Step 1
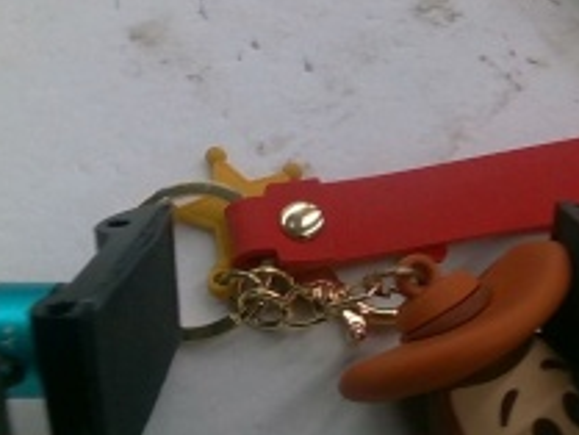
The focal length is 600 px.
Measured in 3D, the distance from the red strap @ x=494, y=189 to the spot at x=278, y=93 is 5.4 centimetres.
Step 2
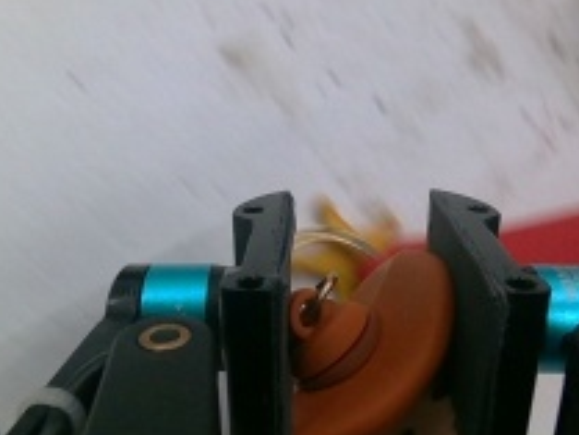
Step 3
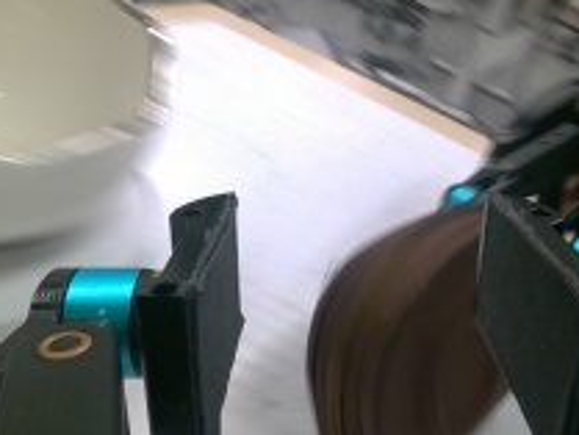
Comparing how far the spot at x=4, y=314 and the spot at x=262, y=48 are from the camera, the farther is the spot at x=262, y=48.
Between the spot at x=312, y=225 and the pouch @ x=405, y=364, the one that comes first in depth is the pouch @ x=405, y=364.
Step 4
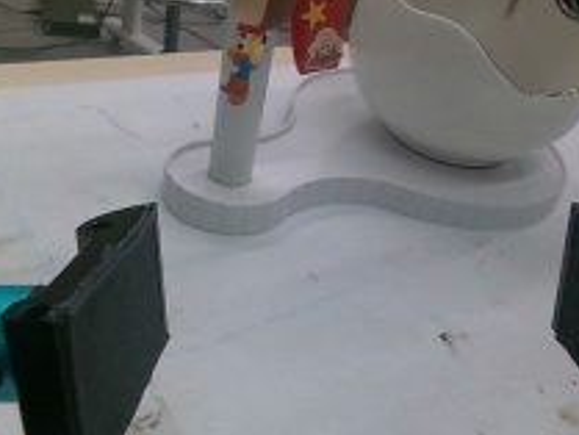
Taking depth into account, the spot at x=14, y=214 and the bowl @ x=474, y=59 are 20.7 centimetres apart.
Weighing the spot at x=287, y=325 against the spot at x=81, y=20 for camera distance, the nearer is the spot at x=287, y=325.
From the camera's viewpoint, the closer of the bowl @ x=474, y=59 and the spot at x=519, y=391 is the spot at x=519, y=391.
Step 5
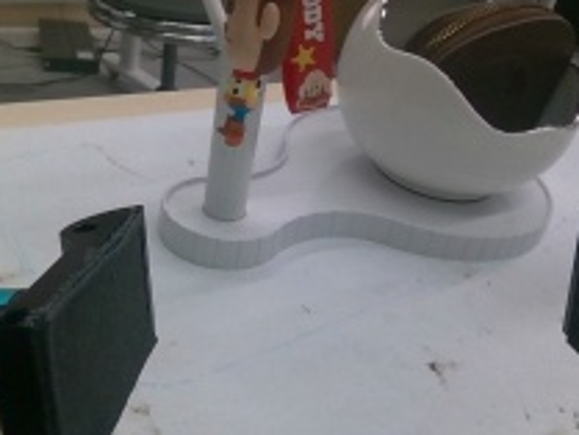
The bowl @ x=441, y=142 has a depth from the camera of 29.6 centimetres.
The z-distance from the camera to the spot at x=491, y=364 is 24.6 centimetres.
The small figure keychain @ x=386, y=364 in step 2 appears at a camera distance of 8.6 centimetres.
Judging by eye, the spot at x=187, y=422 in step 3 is 8.3 centimetres from the camera.
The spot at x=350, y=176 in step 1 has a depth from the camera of 13.1 centimetres.
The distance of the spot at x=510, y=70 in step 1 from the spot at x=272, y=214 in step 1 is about 8.1 centimetres.
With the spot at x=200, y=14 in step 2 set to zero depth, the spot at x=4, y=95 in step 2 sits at -2.5 centimetres.
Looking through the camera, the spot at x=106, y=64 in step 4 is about 39.2 centimetres away.
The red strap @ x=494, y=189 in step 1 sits 12.0 centimetres from the camera.
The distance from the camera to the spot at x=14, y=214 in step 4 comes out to 24.4 centimetres.
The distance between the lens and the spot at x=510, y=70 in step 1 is 15.3 centimetres.
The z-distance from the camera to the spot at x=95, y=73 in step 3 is 25.3 centimetres.
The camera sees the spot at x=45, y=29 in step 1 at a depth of 14.3 centimetres.
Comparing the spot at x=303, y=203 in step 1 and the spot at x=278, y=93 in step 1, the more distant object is the spot at x=278, y=93 in step 1.
